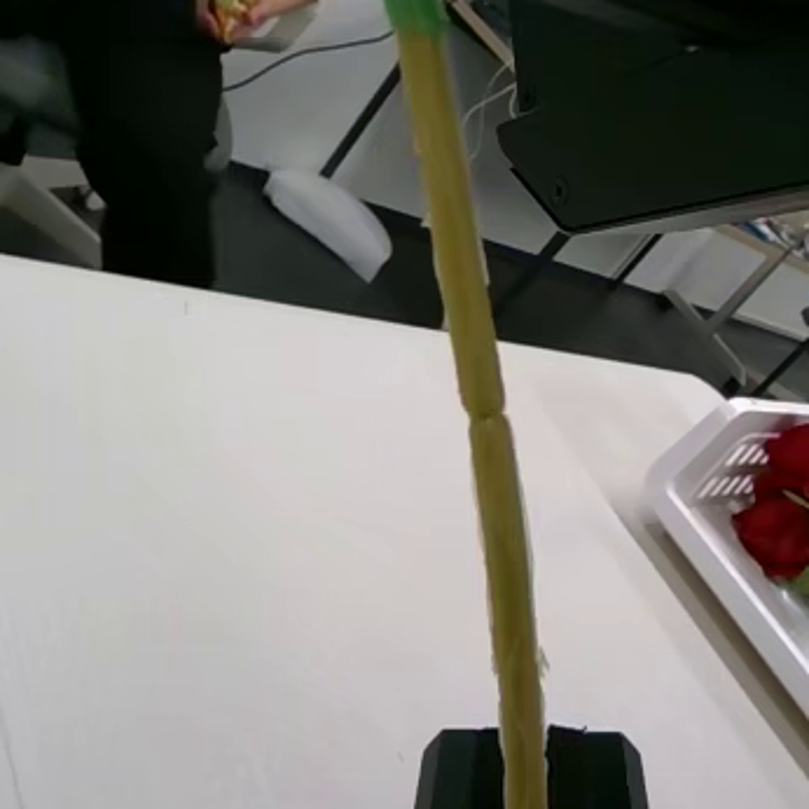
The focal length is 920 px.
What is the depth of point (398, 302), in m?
2.433
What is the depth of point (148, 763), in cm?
32.9
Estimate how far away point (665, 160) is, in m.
0.110
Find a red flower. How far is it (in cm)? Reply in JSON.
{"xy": [777, 536], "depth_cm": 75.7}
